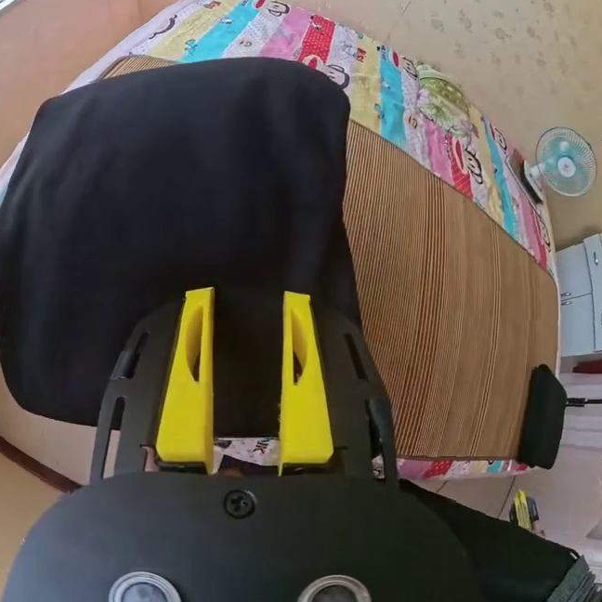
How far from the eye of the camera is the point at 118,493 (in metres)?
0.039

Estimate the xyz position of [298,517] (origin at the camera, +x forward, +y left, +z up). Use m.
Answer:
(0.044, -0.002, -0.046)

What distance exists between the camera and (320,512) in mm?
46

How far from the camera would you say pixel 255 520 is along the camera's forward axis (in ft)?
0.139

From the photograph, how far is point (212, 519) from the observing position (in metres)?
0.040

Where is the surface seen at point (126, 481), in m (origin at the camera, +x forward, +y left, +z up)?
(0.042, 0.037, -0.042)

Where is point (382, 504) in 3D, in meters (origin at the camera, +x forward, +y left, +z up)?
(0.048, -0.021, -0.046)

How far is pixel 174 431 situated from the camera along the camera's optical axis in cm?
6.1

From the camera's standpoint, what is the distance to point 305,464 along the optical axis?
62mm

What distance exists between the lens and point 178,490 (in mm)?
44

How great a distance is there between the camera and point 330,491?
0.163 ft

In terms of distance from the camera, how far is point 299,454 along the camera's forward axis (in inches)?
2.49
